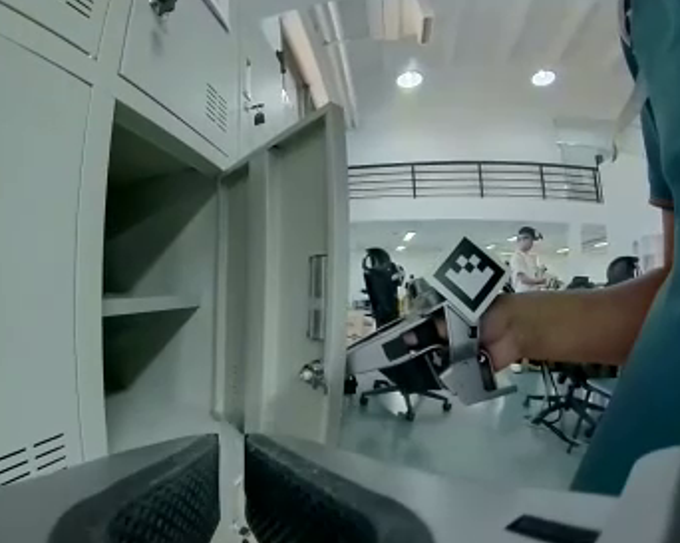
What's the distance from my viewpoint to the point at (x=36, y=138)? (Unit: inches) Number only. Answer: 5.5
Could you tell me how far apart the point at (x=432, y=454) and the point at (x=444, y=277) really are? (Unit: inches) Number only. Answer: 72.6
Which has the larger distance to the camera, the point at (x=444, y=277) or the point at (x=432, y=454)? Answer: point at (x=432, y=454)
Please identify which of the point at (x=442, y=114) and the point at (x=54, y=440) is nearest the camera. Answer: point at (x=54, y=440)
what is distance of the point at (x=315, y=273) to the camera
(Unit: inches) Number only. Answer: 13.4
